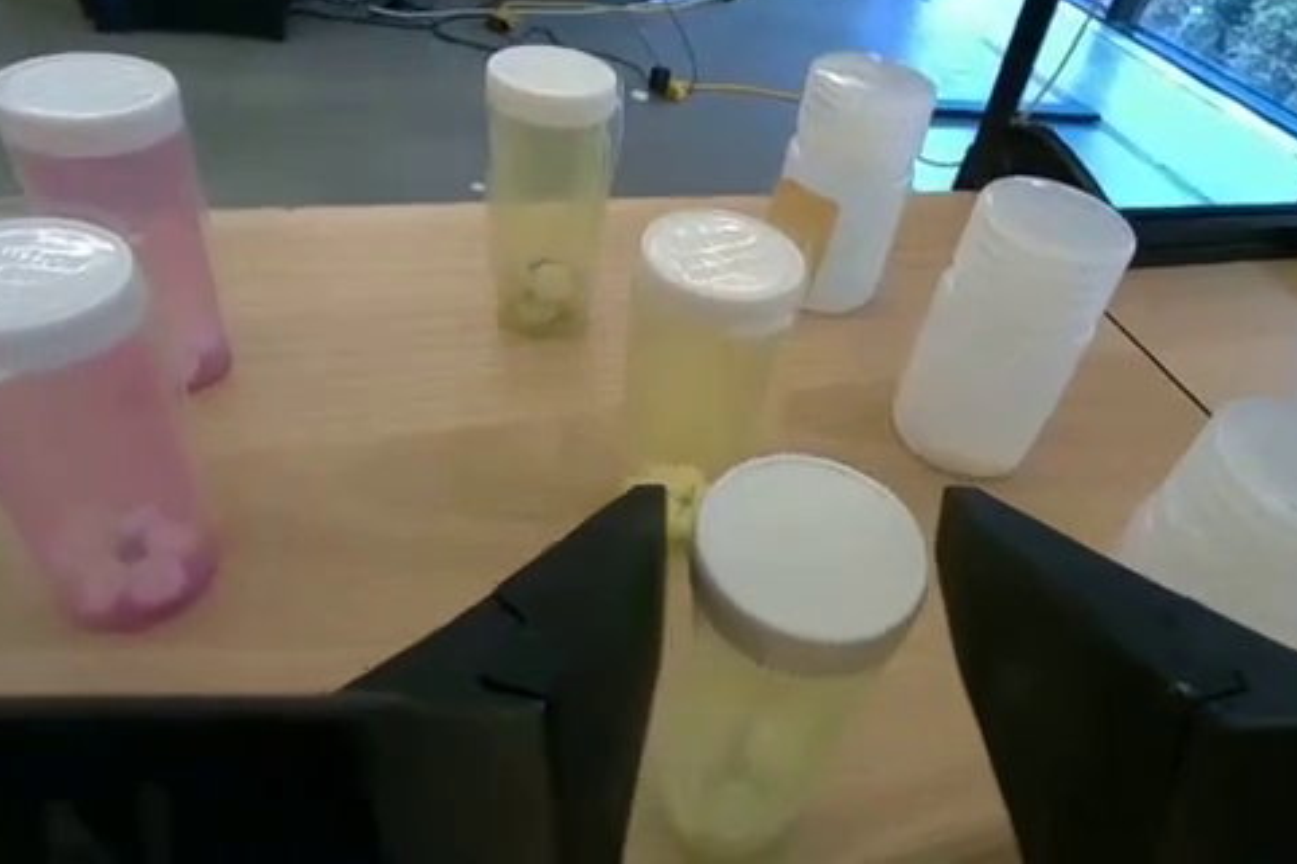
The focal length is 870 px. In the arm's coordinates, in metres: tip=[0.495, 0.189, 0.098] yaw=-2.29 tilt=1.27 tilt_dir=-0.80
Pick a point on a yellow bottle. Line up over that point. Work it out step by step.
Yellow bottle: at (779, 623)
Where the gripper would land: (801, 539)
Gap right in the image ≈ -0.007 m
Gap up in the image ≈ -0.019 m
Image right, in the arm's axes = (cos(yaw), sin(yaw)) = (cos(-2.29), sin(-2.29)) = (-0.659, -0.752)
Image up, in the arm's axes = (-sin(yaw), cos(yaw)) = (0.752, -0.659)
Move = gap right · image right + gap up · image up = -0.007 · (-0.659, -0.752) + (-0.019) · (0.752, -0.659) = (-0.010, 0.018) m
Goal = tip + move = (0.495, 0.189) + (-0.010, 0.018) = (0.485, 0.207) m
Distance to move = √((-0.010)² + 0.018²) = 0.021 m
Lined up before the move (within 0.02 m)? 0.021 ≥ 0.02, so no
